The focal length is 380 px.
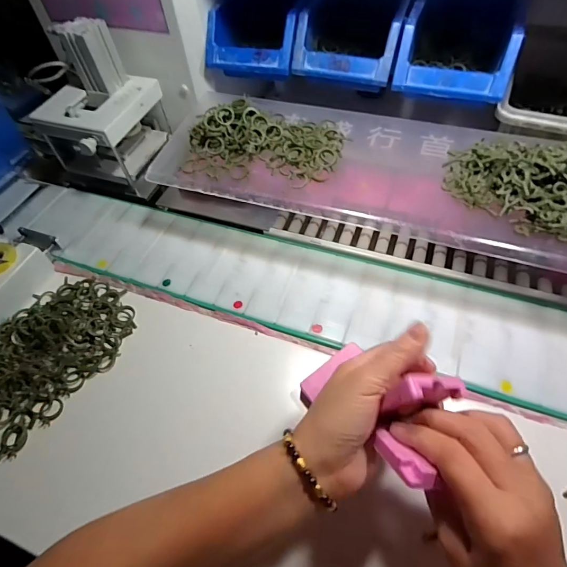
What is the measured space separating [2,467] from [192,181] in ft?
1.088

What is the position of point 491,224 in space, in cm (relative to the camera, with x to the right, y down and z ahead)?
(20.0, -5.7, 37.0)

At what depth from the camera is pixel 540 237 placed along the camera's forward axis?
1.139 ft

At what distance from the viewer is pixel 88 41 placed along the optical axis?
1.537 feet

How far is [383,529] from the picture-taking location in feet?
1.022

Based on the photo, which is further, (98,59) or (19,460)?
(98,59)

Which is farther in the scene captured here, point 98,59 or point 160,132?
point 160,132

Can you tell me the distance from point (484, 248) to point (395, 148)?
15.4 cm

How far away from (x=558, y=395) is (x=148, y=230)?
49.7 cm

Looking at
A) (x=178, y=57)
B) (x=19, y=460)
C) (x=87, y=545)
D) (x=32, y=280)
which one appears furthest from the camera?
(x=178, y=57)

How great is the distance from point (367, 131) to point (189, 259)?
0.864ft

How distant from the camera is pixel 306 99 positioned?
69.5cm

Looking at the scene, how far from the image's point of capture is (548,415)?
1.168 feet

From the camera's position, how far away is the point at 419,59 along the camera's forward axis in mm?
489

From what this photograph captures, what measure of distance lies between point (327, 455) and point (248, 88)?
635 millimetres

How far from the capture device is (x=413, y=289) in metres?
0.436

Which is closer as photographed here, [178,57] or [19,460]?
[19,460]

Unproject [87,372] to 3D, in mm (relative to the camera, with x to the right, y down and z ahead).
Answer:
(-207, 94, 407)

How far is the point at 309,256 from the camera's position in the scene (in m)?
0.468

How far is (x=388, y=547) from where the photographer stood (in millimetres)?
306

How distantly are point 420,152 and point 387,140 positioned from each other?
0.131 feet

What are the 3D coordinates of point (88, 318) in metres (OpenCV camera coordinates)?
(-0.218, 0.039, 0.431)

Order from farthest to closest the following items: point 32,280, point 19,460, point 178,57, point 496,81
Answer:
point 178,57
point 32,280
point 496,81
point 19,460
